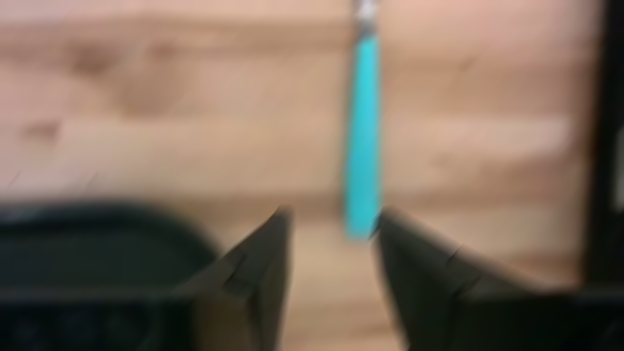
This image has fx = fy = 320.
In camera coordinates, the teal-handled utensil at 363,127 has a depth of 188 mm.
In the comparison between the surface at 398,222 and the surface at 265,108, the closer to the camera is the surface at 398,222.
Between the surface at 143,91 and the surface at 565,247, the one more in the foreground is the surface at 143,91.
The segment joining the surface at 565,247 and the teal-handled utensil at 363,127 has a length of 165 mm.
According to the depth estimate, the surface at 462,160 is 203 mm from the camera.
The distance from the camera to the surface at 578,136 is 206 mm.
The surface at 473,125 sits 201 mm from the camera.
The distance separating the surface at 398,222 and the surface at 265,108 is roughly 124 mm.
